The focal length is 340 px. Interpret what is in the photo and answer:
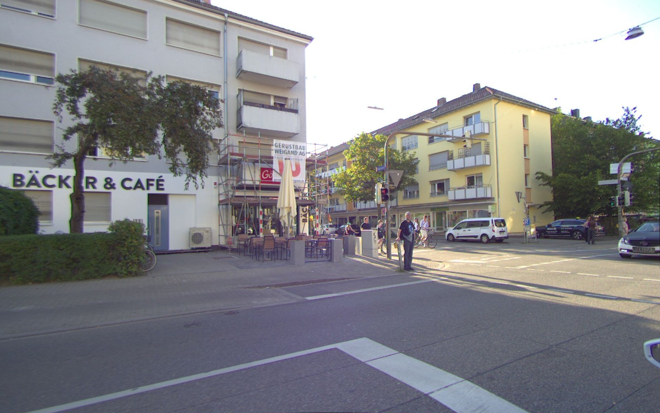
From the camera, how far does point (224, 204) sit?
1768 cm

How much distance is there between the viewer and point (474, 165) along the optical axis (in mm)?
31566

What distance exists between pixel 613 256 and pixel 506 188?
803 inches

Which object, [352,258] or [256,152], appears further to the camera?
[256,152]

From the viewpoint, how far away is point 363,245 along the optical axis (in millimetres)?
15042

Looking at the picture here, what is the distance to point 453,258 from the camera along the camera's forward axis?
44.9ft

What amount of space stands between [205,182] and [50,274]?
9213 millimetres

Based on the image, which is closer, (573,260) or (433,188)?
(573,260)

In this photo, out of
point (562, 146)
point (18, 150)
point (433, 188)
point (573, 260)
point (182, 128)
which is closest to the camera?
point (182, 128)

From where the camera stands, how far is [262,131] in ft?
62.6

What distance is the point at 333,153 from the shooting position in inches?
2113

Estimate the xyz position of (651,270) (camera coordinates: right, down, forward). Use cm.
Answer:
(817, 151, 866)

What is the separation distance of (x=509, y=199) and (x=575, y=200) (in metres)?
5.49

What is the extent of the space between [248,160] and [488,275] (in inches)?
494

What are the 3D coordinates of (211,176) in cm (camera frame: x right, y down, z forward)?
(-628, -160, 1751)

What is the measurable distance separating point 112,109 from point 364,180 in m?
32.7

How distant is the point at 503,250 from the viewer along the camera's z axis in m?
15.8

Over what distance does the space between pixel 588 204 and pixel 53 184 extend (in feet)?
114

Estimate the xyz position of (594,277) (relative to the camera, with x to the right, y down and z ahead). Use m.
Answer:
(6.27, 1.57, 8.10)

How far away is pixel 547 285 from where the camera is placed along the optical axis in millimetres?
7149

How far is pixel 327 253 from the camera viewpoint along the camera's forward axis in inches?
507

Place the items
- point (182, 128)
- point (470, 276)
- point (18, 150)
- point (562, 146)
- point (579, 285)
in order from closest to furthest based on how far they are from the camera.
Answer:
point (579, 285) → point (470, 276) → point (182, 128) → point (18, 150) → point (562, 146)

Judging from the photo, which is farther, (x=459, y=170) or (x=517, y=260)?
(x=459, y=170)
